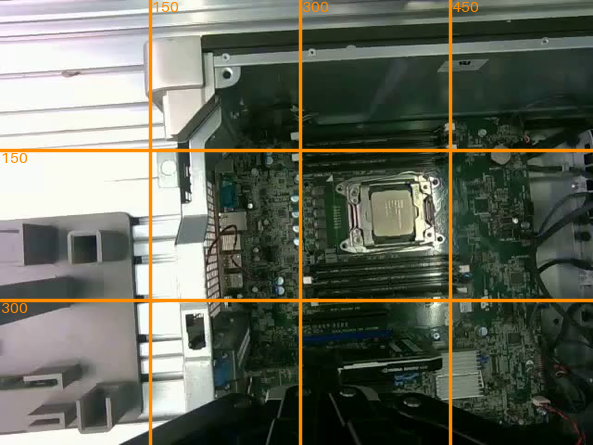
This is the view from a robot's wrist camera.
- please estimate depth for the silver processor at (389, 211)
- ~35.2 cm
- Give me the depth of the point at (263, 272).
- ~35.4 cm
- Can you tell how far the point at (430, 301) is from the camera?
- ~35.7 cm
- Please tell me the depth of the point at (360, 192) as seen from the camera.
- ~35.3 cm
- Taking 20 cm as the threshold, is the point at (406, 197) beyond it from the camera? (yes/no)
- yes
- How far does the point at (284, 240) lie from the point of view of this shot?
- ~35.6 cm
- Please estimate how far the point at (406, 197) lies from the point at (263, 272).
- ~15.5 cm
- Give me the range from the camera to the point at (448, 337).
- ~35.6 cm
